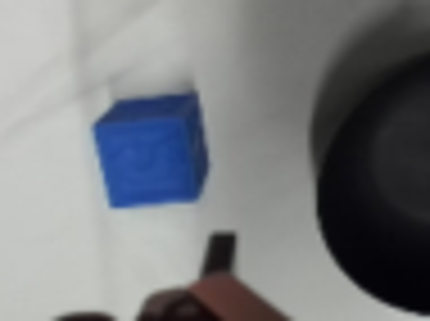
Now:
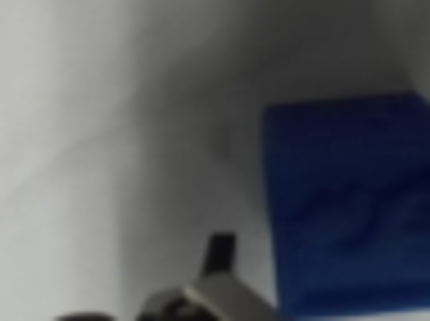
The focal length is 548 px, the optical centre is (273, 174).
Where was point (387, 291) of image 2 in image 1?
[163, 192]
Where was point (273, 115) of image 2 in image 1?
[116, 105]
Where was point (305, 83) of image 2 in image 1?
[136, 88]
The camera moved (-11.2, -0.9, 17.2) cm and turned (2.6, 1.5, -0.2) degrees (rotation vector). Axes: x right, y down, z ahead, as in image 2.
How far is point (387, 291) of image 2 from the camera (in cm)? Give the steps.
Match in image 1: (163, 192)
Lens distortion: small
Without the rotation = (163, 192) rotated by (-2.6, -1.5, 0.2) degrees = (148, 217)
Disparity in x = 148 - 387 = -239 px
Pixels from centre = 148 - 273 = -125 px
Depth = (focal length * move right - pixels from centre * move ahead) / disparity = (548 * (-11.2) - (-125) * 17.2) / (-239) = (-6137.6 - (-2150)) / (-239) = -3987.6 / (-239) = 16.7 cm
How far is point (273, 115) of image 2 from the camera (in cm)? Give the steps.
Match in image 1: (116, 105)
Lens distortion: small
Without the rotation = (116, 105) rotated by (-2.6, -1.5, 0.2) degrees = (101, 129)
Disparity in x = 101 - 273 = -172 px
Pixels from centre = 101 - 273 = -172 px
Depth = (focal length * move right - pixels from centre * move ahead) / disparity = (548 * (-11.2) - (-172) * 17.2) / (-172) = (-6137.6 - (-2958.4)) / (-172) = -3179.2 / (-172) = 18.5 cm
